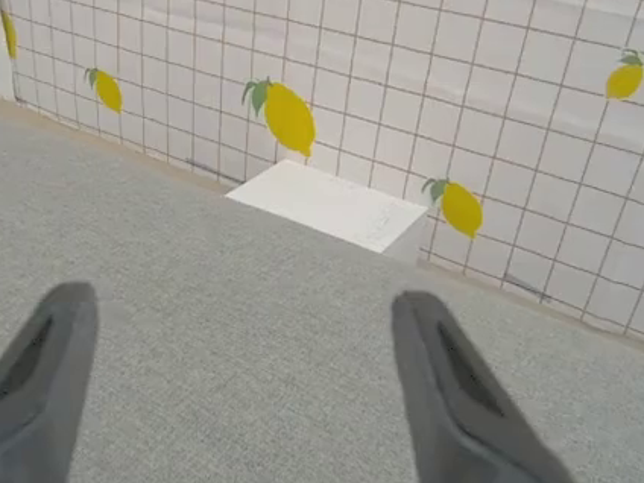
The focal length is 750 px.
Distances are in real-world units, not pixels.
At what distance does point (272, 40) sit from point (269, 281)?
0.651 metres

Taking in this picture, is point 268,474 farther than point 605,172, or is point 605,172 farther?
point 605,172

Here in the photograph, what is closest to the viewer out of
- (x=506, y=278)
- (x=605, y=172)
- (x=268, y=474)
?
(x=268, y=474)

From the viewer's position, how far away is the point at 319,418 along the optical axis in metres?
0.319

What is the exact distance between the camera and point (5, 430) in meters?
0.081

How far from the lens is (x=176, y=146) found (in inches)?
45.54

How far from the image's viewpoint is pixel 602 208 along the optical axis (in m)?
0.877

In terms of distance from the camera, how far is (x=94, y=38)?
45.03 inches

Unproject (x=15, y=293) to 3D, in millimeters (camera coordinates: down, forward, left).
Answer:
(27, 365, 155)

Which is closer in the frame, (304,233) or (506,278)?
(304,233)

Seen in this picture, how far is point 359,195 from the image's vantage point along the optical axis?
997 millimetres

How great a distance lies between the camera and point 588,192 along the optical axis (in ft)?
2.870

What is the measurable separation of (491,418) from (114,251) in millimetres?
352

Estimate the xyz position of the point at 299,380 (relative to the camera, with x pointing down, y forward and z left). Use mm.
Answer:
(62, 338, 10)

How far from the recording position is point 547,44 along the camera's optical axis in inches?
32.72

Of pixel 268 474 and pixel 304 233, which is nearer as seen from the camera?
pixel 268 474

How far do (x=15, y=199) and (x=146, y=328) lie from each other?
0.162 metres

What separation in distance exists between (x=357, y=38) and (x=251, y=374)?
2.210ft

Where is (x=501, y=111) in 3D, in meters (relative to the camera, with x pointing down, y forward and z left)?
(-0.147, 0.886, -0.201)

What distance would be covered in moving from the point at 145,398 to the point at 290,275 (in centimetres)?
12.8

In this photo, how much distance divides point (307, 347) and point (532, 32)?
1.944 ft

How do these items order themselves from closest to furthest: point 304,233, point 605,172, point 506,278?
1. point 304,233
2. point 605,172
3. point 506,278

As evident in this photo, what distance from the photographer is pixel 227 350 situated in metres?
0.349
